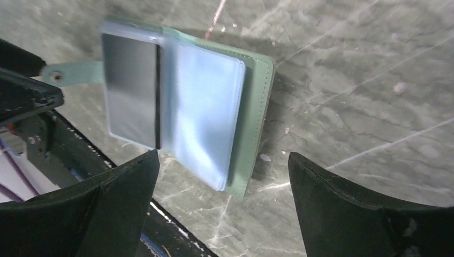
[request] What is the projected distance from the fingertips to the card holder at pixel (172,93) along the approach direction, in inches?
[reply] 2.0 inches
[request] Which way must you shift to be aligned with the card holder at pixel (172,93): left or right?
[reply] Left
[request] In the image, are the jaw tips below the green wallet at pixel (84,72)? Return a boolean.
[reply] True
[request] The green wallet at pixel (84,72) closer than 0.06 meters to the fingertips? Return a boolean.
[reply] False
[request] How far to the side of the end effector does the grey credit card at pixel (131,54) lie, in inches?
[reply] Left 2.7 inches
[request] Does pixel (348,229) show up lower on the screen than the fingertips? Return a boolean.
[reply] True
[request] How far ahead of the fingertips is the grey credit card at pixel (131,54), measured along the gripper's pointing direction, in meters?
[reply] 0.067 meters
